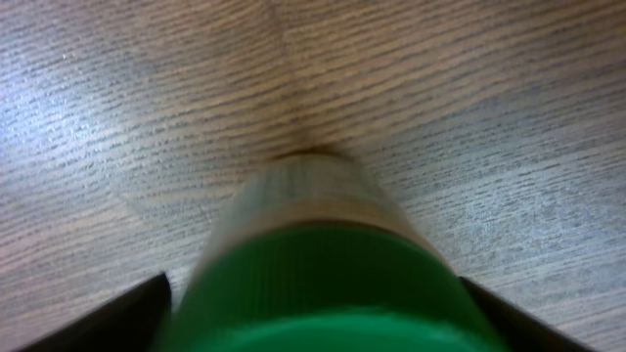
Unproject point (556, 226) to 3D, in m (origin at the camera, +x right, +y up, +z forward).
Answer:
(0.105, -0.022, 0.133)

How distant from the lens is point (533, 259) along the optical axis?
5.46 inches

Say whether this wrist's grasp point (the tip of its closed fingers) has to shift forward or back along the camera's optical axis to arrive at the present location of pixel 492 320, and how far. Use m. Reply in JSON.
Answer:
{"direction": "back", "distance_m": 0.021}

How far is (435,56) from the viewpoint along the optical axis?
0.108 meters

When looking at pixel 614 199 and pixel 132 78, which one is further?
pixel 614 199

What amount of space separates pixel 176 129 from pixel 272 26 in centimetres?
4.8

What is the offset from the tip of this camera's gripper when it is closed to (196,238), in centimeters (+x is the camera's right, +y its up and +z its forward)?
(-4.5, 1.0, 3.1)

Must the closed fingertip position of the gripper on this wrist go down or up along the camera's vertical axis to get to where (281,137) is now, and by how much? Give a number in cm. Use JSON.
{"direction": "up", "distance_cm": 4.8}

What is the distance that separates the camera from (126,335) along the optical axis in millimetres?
74

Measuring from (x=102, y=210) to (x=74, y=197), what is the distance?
0.011 meters

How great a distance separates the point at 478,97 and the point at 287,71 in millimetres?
69

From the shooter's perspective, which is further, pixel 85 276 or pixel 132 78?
pixel 85 276

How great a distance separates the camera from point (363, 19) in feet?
0.339

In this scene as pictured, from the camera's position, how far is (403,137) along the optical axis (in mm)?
117

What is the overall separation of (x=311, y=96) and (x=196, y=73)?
4.0cm

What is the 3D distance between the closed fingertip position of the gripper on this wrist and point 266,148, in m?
0.052

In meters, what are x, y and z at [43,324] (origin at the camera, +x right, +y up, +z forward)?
(-0.115, -0.065, 0.136)

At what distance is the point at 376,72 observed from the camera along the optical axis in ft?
0.358

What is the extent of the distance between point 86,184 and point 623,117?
20.4 centimetres

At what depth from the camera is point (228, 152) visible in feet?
0.379

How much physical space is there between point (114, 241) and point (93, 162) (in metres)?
0.032

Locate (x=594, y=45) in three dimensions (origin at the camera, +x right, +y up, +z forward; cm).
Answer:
(9.9, 4.5, 11.0)

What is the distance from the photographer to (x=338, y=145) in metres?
0.117

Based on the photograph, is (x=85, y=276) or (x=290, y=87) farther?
(x=85, y=276)

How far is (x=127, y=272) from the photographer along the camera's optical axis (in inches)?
5.11
